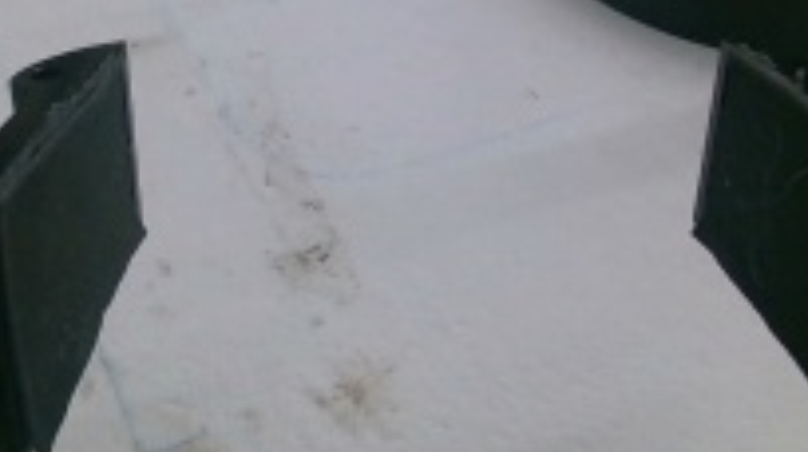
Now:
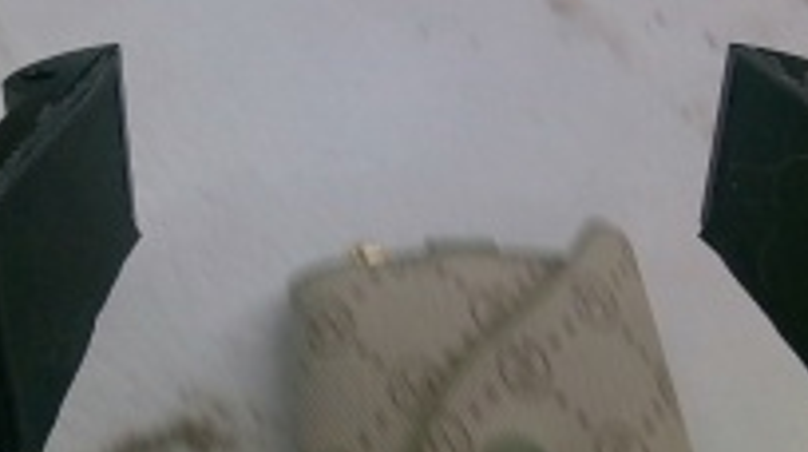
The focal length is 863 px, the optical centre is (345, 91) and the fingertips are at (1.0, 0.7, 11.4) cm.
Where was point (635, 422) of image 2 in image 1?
out of view
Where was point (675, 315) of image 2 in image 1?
out of view
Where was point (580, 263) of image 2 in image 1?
out of view
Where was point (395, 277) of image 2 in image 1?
out of view
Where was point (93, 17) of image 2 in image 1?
[427, 244]
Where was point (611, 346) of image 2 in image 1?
out of view
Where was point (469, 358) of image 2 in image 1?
out of view
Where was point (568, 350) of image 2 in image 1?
out of view
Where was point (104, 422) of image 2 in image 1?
out of view
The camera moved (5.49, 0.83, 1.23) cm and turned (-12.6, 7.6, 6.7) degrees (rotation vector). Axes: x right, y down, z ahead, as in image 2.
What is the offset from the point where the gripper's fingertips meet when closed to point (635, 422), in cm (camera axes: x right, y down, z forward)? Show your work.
Same point in image 1: out of view, so can't triangulate
Depth by eye ≈ 14.0 cm
Right of the camera = (x − centre x) × depth / focal length = (635 − 345) × 14.0 / 863 = 4.7 cm
Down from the camera = (y − centre y) × depth / focal length = (422 − 91) × 14.0 / 863 = 5.4 cm
Offset = (right, down, depth) − fingertips = (4.7, 5.4, 14.0) − (1.0, 0.7, 11.4) = (3.7, 4.7, 2.6) cm
Is that point where the fingertips would close? no
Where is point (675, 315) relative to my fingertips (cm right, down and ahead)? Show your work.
Same point in image 1: out of view, so can't triangulate
Depth by eye ≈ 17.2 cm
Right of the camera = (x − centre x) × depth / focal length = (675 − 345) × 17.2 / 863 = 6.6 cm
Down from the camera = (y − centre y) × depth / focal length = (315 − 91) × 17.2 / 863 = 4.5 cm
Offset = (right, down, depth) − fingertips = (6.6, 4.5, 17.2) − (1.0, 0.7, 11.4) = (5.6, 3.8, 5.8) cm
Is that point where the fingertips would close? no
